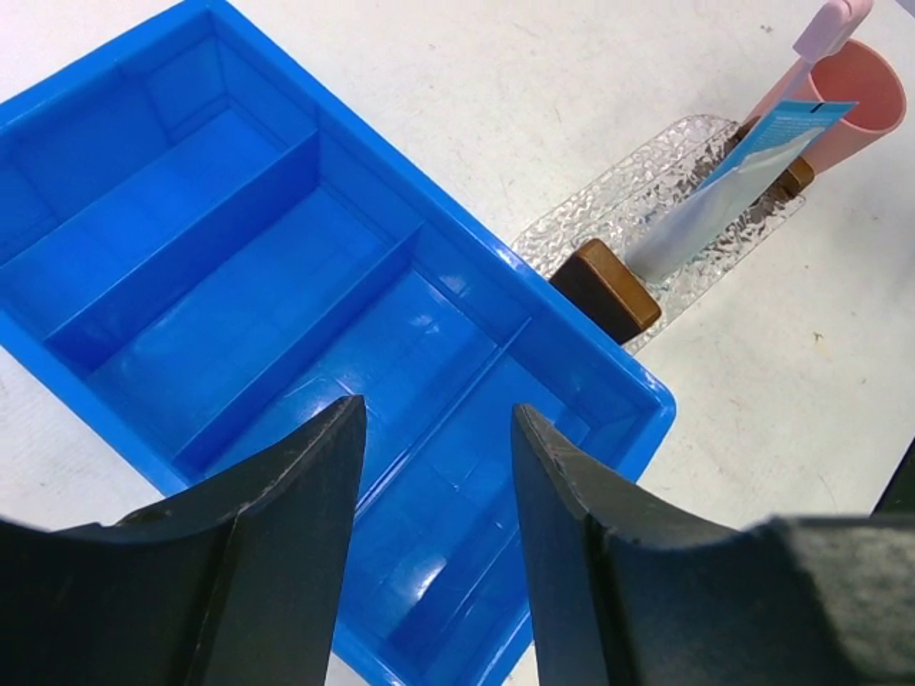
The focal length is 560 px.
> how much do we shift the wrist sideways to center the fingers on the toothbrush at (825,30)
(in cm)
Should be 17.8 cm to the right.
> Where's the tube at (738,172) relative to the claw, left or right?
I'd say right.
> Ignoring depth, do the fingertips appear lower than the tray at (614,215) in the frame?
Yes.
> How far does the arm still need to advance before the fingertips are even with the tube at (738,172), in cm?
It's 15.6 cm.
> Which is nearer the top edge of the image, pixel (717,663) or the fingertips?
The fingertips are closer to the top edge than pixel (717,663).
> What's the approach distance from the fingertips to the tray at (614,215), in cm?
About 27.3 cm along the axis.
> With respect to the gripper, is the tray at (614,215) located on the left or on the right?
Right, as far as I can tell.
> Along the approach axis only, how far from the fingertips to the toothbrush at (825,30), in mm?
206 mm more.
